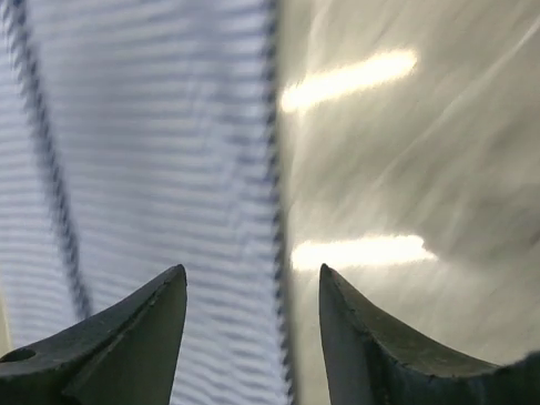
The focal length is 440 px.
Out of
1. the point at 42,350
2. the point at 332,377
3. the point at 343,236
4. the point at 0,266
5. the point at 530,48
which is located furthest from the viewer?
the point at 0,266

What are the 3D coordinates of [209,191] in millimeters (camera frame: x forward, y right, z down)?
(237, -33, -6)

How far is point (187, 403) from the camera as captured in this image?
0.287 metres

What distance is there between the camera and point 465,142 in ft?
0.551

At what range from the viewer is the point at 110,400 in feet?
0.254

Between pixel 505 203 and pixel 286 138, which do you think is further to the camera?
pixel 286 138

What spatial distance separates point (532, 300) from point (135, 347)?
0.151m

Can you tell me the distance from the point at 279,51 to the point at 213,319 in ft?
0.506

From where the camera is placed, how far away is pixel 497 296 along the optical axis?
17.3 centimetres

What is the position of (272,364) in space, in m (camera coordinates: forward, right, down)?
(0.242, 0.001, 0.092)

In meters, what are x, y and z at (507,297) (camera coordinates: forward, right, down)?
(0.171, 0.095, 0.038)

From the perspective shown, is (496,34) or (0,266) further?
(0,266)

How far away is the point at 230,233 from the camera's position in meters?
0.236

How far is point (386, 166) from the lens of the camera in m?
0.185

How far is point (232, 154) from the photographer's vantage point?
0.735 feet

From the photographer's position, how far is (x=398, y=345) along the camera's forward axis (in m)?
0.081

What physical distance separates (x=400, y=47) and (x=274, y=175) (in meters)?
0.080

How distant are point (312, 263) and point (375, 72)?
92 mm

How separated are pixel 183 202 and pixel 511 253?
0.543 ft

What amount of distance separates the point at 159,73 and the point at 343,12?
0.347 feet

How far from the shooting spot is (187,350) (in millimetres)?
275

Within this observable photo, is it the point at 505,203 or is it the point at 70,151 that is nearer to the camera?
the point at 505,203

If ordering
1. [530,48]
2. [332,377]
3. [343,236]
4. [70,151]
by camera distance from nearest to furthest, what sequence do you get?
[332,377]
[530,48]
[343,236]
[70,151]
